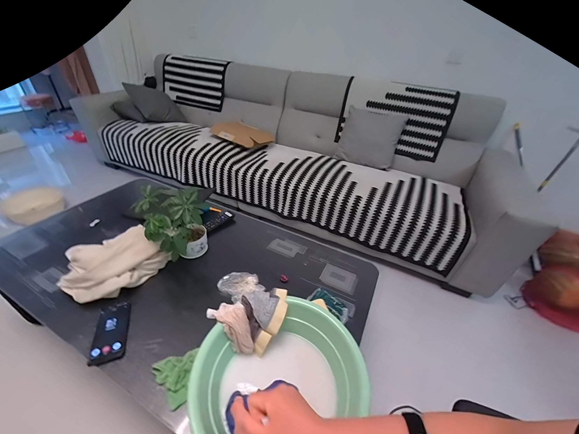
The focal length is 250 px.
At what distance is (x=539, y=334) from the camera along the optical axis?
4.256 ft

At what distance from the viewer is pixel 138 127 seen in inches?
76.48

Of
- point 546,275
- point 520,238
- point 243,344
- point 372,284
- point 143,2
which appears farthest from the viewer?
point 143,2

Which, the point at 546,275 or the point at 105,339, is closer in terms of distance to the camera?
the point at 105,339

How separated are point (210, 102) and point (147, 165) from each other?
0.745 m

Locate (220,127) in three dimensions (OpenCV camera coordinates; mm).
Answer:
(-500, -650, 1785)

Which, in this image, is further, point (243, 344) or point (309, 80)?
point (309, 80)

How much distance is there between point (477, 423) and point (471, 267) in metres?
1.219

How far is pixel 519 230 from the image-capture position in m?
1.090

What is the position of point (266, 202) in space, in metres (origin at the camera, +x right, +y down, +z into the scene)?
(-0.154, -0.096, 1.634)

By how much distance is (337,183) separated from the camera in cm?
140.8

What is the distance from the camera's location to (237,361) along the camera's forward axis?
0.586 metres

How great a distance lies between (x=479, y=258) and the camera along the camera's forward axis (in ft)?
4.081

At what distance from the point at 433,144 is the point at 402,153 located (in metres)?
0.196

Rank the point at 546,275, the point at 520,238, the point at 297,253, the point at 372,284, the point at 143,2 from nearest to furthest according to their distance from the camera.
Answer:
the point at 372,284 → the point at 297,253 → the point at 520,238 → the point at 546,275 → the point at 143,2

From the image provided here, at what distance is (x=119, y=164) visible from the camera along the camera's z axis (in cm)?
207.3

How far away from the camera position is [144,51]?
2164 mm

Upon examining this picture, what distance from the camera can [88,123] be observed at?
6.756 ft

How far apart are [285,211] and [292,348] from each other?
3.452 feet

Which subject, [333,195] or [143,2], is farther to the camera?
[143,2]

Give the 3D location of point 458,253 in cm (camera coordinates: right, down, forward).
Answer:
(88.8, 19.4, 129.5)

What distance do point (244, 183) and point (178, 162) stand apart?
1.762ft

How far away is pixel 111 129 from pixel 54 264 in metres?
1.602
